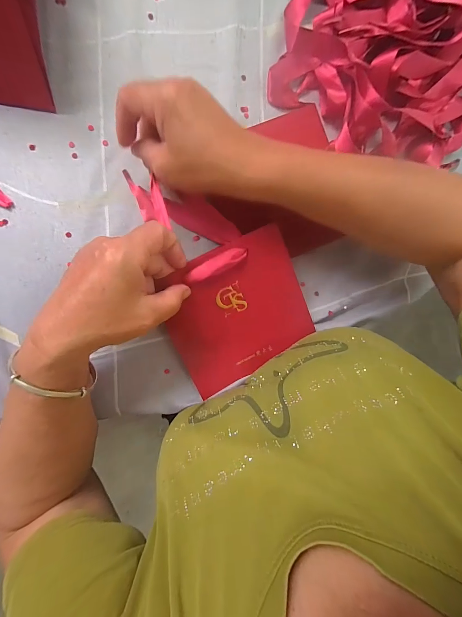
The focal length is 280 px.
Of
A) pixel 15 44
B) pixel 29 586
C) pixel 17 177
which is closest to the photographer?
pixel 29 586

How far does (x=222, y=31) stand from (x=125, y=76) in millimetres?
111

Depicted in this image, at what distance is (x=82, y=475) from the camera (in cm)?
27.6

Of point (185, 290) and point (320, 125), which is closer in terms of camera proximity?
point (185, 290)

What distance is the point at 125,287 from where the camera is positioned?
0.196 m

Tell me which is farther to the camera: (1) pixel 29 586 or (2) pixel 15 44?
(2) pixel 15 44

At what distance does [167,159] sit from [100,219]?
110 mm

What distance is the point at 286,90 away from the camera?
0.974 feet

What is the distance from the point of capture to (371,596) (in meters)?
0.138

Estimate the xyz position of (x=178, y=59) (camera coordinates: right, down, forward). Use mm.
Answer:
(-54, -256, 292)

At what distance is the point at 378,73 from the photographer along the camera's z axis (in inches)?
11.19

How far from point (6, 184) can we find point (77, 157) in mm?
71

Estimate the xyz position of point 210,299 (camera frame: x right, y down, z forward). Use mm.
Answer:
(-20, -9, 273)

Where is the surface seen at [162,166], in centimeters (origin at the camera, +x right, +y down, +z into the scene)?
(-5.3, -11.0, 22.1)

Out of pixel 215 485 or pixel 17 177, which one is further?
pixel 17 177

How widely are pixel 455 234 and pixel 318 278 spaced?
0.124m

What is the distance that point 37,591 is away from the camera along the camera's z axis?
20.2 centimetres

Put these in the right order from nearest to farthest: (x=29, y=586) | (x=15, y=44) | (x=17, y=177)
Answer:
1. (x=29, y=586)
2. (x=15, y=44)
3. (x=17, y=177)

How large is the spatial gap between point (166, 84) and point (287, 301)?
20.2cm

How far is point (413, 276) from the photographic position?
12.73 inches

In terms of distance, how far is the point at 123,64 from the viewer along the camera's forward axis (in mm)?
285

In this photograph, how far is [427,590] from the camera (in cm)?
13.2

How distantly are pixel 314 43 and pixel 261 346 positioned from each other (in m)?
0.317
